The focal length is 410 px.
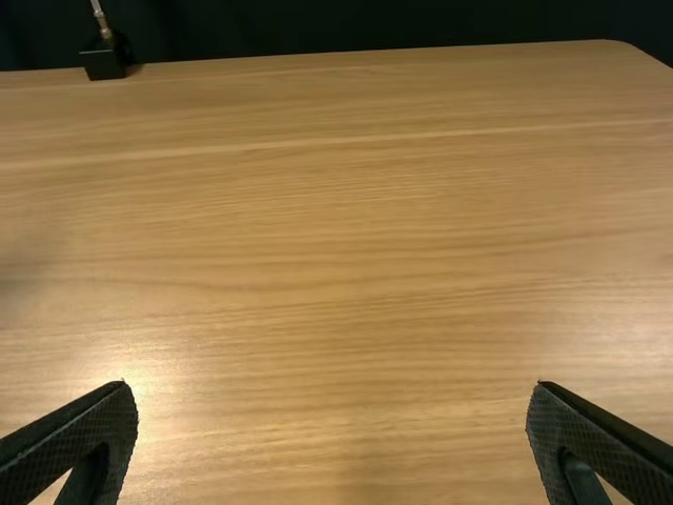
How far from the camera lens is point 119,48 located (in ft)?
1.705

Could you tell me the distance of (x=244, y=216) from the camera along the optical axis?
12.64 inches

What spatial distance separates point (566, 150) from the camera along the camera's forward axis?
376 millimetres

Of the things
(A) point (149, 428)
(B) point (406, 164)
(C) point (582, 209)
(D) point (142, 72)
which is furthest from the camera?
(D) point (142, 72)

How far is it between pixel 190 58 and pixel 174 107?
249 millimetres

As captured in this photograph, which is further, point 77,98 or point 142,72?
point 142,72

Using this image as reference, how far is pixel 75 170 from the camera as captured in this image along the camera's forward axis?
0.372 m

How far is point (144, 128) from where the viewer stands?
424 millimetres

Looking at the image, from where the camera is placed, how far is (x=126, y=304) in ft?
0.863

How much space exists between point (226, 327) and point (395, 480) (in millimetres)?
127

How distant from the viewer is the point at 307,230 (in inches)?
12.09

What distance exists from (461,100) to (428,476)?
39.1cm

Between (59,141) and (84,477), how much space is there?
43.0cm

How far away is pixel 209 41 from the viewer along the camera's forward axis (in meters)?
0.631

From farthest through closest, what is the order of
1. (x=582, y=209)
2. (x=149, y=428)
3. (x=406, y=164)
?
(x=406, y=164) > (x=582, y=209) > (x=149, y=428)

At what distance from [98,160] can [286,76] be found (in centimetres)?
24.5

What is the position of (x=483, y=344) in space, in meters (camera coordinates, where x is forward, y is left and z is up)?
(0.236, -0.089, -0.052)

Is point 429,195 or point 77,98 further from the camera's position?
point 77,98

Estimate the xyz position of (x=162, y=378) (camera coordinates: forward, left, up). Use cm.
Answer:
(22.6, 9.3, -6.9)

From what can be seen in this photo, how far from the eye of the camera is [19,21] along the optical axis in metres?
0.597

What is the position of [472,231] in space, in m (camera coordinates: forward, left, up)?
(0.303, -0.106, 0.017)

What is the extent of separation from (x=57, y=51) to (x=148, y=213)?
491 millimetres
